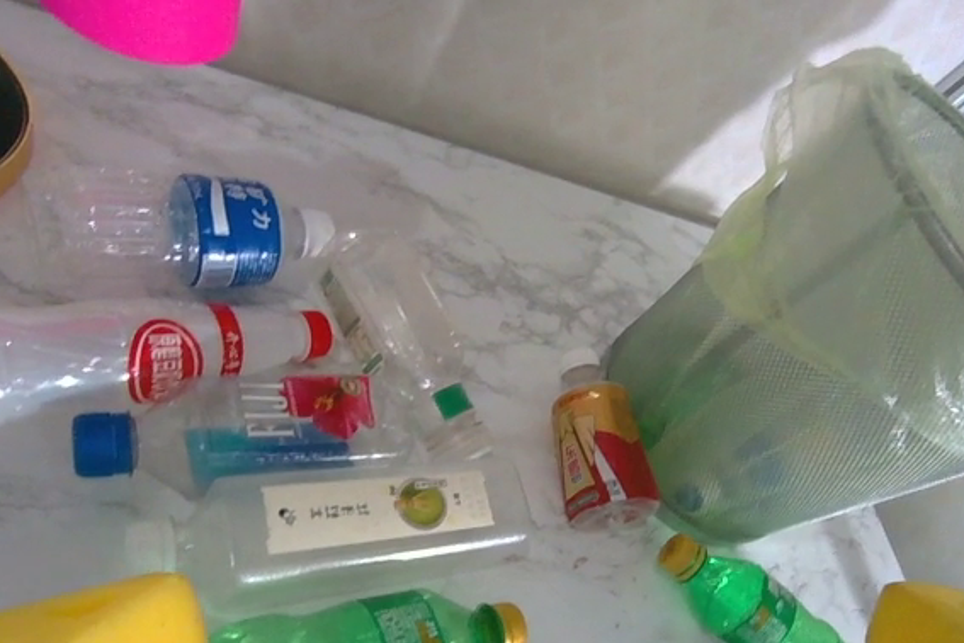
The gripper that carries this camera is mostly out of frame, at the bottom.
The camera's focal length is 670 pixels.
| the gold cap at [684, 553] left-right offset from the gripper axis | 4.1 inches to the right |
| closest to end effector among the green bottle at [737, 599] and the blue cap at [106, 438] | the blue cap |
| remaining gripper advance to the gold cap at [684, 553] | 11.5 inches |
